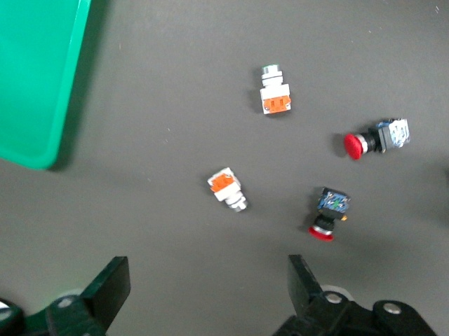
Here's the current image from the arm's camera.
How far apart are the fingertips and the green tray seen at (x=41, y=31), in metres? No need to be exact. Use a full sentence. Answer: The separation between the fingertips and the green tray seen at (x=41, y=31) measures 0.42 m.
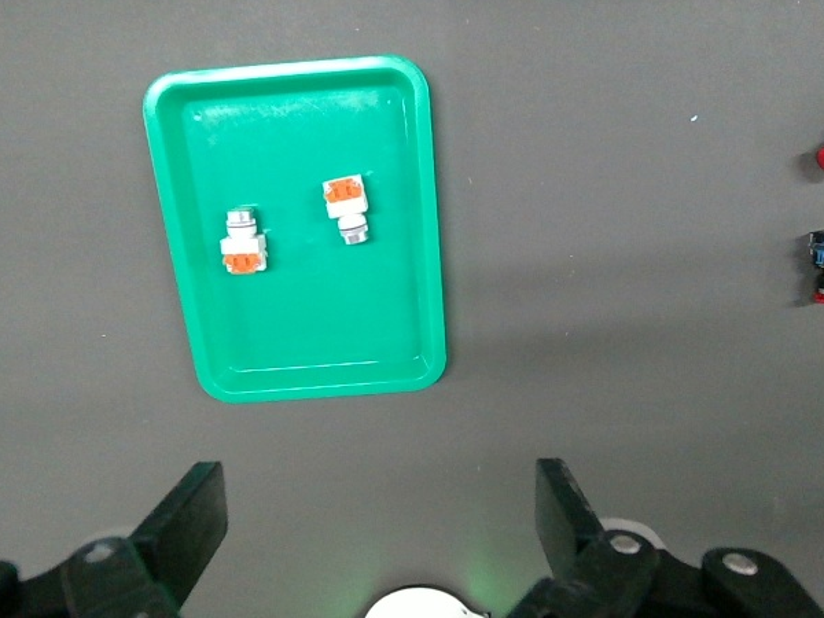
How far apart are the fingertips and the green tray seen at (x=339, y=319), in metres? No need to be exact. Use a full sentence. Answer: The separation between the fingertips and the green tray seen at (x=339, y=319) measures 0.41 m.
